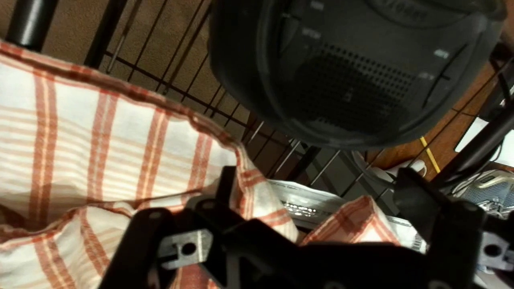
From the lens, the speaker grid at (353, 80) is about 13 cm away.
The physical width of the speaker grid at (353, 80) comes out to 3 cm.
